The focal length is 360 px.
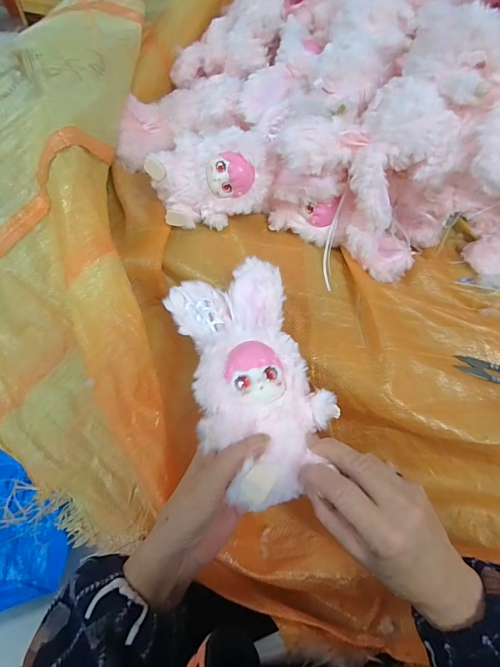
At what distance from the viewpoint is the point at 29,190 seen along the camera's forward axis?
40.7cm

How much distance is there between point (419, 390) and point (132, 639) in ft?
1.053

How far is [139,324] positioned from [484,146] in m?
0.368

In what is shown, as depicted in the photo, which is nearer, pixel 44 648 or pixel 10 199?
pixel 44 648

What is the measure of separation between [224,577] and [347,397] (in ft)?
0.692

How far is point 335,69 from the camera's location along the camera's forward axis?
0.404 m

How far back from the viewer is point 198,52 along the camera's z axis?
0.548m

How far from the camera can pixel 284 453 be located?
286 mm

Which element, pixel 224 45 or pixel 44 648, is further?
pixel 224 45

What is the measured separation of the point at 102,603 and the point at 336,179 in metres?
0.445

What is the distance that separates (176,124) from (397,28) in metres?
0.298

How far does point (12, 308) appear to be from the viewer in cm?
41.1

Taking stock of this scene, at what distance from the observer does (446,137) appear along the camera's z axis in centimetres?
36.5

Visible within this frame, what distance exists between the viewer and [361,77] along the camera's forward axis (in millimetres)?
399

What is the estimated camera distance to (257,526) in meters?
0.375

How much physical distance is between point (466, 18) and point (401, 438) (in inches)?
16.12

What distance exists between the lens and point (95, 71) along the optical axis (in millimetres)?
416

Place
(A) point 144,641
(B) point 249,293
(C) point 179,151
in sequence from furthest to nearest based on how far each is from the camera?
(C) point 179,151
(B) point 249,293
(A) point 144,641

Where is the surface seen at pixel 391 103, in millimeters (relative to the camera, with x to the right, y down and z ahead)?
(143, -232, 367)

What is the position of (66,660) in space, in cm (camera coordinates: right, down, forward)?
(-12.4, 21.9, 24.4)

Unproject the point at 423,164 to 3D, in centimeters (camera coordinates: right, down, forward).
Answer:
(18.1, -17.6, 37.9)

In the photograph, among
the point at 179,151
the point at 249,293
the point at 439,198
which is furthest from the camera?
the point at 439,198
